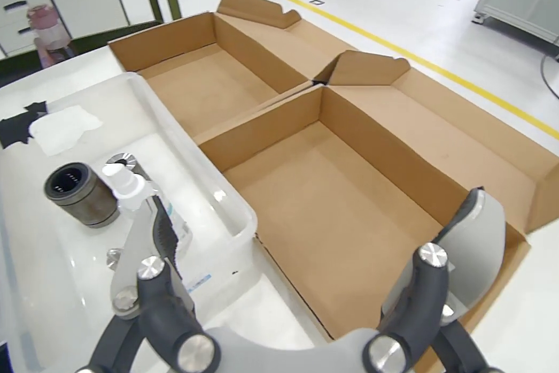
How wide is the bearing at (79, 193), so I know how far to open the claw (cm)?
5.1
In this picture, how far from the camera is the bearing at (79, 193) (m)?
0.266
